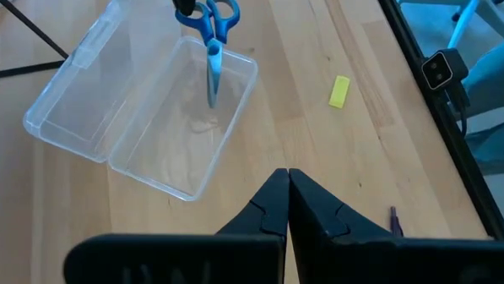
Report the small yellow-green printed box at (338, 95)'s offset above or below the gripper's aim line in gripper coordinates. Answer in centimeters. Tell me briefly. It's 2.8cm down.
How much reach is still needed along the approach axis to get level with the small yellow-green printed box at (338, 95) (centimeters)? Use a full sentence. Along the gripper's pointing direction, the small yellow-green printed box at (338, 95) lies ahead of the fingertips by 31.2cm.
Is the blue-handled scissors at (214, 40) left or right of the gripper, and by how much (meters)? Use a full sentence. To line the gripper up with the blue-handled scissors at (214, 40), it needs to move 0.063m to the left.
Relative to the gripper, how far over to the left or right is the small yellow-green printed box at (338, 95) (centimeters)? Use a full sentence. The side offset from the fingertips to the small yellow-green printed box at (338, 95) works out to 10.3cm to the right.
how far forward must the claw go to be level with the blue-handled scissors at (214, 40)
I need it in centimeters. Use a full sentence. Only counting the approach direction, the blue-handled scissors at (214, 40) is forward of the fingertip plane by 21.2cm.
